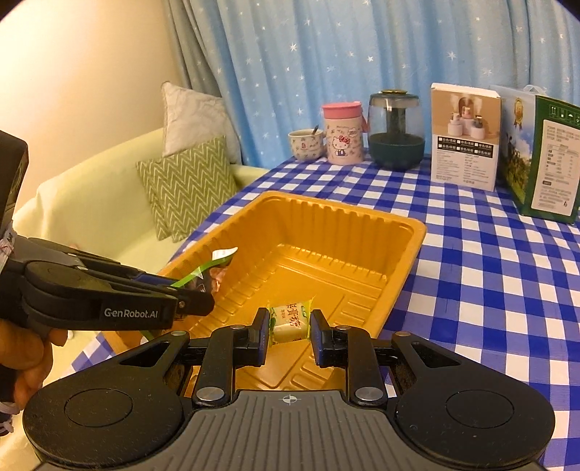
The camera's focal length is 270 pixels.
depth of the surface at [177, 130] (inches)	42
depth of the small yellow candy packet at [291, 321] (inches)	5
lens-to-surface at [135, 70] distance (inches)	41
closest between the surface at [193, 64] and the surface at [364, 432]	surface at [364, 432]
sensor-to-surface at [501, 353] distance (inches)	7
